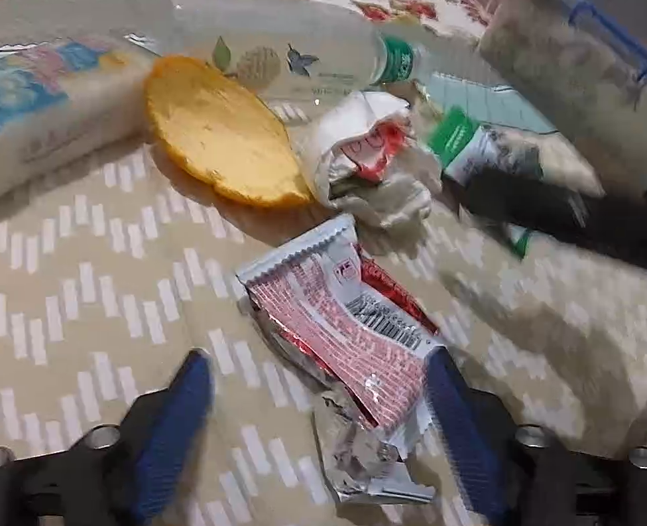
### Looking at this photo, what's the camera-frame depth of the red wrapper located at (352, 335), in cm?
13.3cm

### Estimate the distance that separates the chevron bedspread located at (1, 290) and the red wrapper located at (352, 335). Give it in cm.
12.5cm

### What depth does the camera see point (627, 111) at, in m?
0.480m

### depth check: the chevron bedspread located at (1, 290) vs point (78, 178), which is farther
Point (78, 178)

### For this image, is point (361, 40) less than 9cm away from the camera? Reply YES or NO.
NO

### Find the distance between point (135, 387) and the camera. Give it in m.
0.113m

